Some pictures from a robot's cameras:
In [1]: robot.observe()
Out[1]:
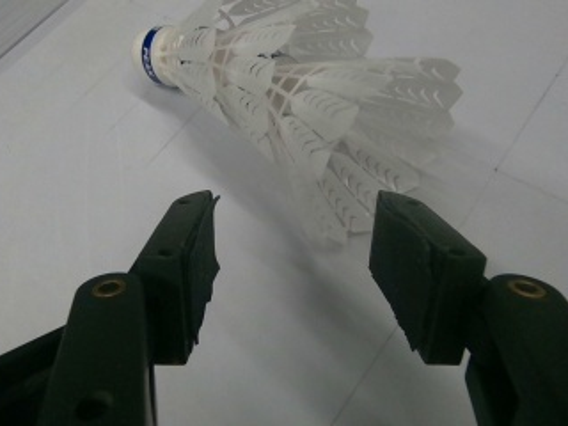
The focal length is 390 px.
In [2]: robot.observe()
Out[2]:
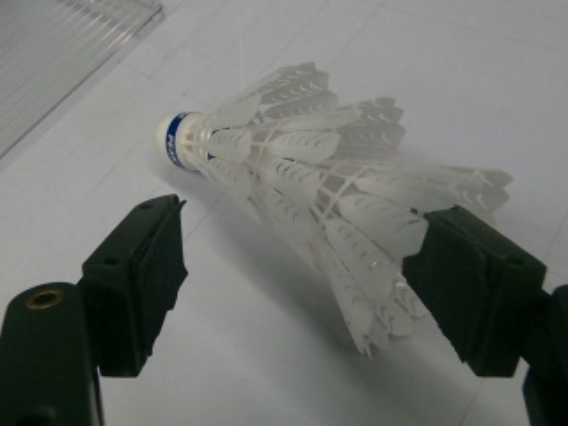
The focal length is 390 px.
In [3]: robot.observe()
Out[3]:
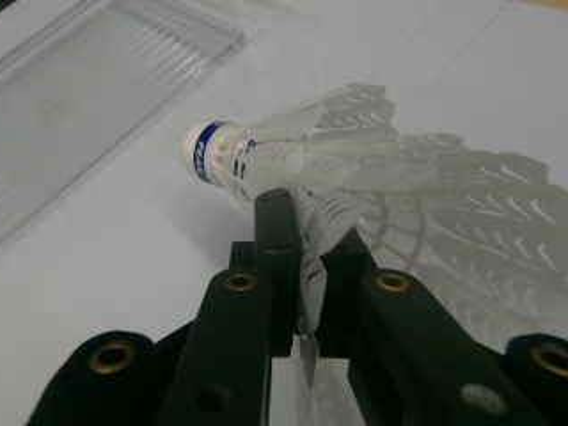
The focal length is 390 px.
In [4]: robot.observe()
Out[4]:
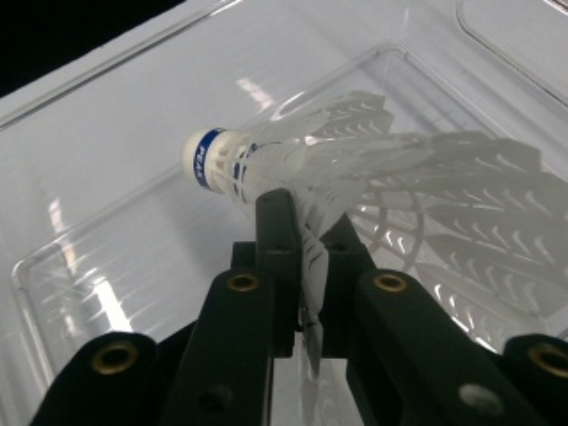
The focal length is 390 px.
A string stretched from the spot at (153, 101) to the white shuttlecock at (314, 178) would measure 15.5 centimetres.
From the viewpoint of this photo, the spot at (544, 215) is 14.2 centimetres away.
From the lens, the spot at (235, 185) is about 14.2 centimetres away.
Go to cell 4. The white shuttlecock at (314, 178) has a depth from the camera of 12.1 centimetres.
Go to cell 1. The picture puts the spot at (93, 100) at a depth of 18.8 centimetres.
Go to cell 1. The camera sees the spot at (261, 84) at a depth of 12.1 centimetres.
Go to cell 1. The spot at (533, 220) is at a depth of 13.7 centimetres.
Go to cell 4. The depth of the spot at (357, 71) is 23.1 centimetres.
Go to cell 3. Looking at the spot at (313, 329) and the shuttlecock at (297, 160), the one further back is the shuttlecock at (297, 160).
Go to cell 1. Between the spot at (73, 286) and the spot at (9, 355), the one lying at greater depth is the spot at (73, 286).
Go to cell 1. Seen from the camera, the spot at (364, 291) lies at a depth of 13.4 centimetres.
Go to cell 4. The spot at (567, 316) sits 16.9 centimetres from the camera.
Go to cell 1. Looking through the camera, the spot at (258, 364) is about 12.8 centimetres away.
